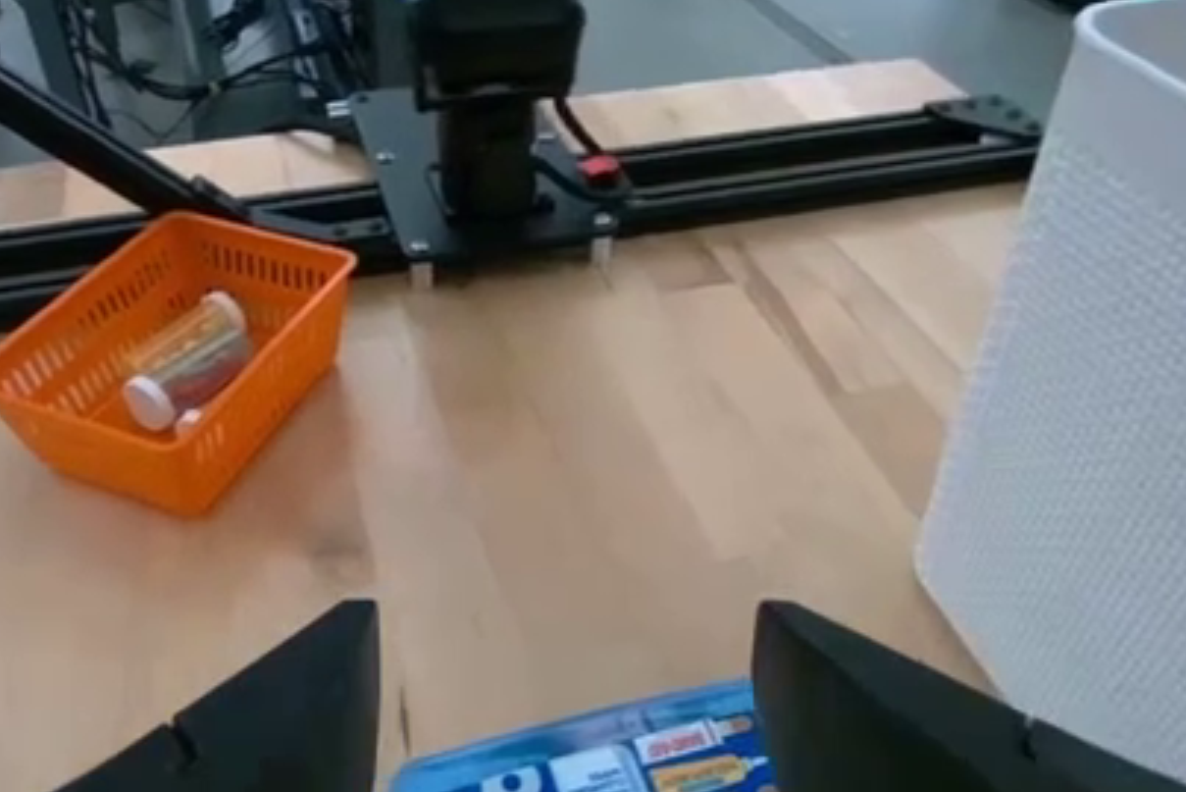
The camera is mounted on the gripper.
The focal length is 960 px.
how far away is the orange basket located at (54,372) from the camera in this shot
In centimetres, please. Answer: 43.8 centimetres
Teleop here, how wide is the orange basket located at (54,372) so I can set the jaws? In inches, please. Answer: 6.1 inches
